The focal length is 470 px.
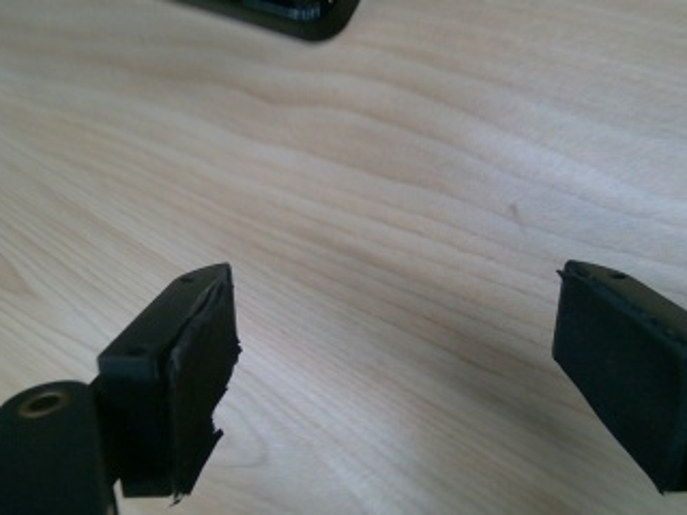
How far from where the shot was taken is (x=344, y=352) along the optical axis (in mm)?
147

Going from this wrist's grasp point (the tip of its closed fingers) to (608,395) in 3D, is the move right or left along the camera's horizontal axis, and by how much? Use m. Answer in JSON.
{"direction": "right", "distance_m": 0.035}

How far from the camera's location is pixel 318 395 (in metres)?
0.15

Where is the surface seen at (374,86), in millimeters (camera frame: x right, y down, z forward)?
(11, -60, 164)

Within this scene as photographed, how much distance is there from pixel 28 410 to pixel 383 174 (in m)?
0.12

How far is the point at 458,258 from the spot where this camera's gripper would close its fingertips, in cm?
4.0

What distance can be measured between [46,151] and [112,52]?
0.167ft

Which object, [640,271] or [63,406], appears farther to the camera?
[640,271]

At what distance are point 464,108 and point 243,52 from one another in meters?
0.09

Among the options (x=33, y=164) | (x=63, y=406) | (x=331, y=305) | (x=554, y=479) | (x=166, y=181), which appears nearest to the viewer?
(x=63, y=406)

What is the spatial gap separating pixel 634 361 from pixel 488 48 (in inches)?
4.71

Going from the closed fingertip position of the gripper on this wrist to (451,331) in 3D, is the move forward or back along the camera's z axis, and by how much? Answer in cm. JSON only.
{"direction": "forward", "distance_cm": 2.8}

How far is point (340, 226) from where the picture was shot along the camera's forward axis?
157 mm

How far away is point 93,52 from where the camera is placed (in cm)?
20.5

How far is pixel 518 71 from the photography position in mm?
151

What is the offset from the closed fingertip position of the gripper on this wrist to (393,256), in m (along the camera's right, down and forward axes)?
(0.004, -0.007, 0.038)

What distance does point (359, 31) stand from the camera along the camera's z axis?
0.17 metres

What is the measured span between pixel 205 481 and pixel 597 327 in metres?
0.13

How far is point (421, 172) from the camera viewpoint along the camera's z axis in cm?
15.3

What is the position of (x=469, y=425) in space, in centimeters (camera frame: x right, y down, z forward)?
(3.6, 4.8, 13.3)

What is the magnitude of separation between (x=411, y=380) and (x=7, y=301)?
0.16 metres

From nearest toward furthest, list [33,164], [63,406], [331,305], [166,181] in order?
[63,406] < [331,305] < [166,181] < [33,164]

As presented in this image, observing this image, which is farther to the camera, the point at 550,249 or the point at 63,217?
the point at 63,217

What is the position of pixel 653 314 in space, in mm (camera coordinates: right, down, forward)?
(49, 9, 72)

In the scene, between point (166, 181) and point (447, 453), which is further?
point (166, 181)

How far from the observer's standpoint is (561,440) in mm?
126

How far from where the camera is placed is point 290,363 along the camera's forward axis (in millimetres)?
151
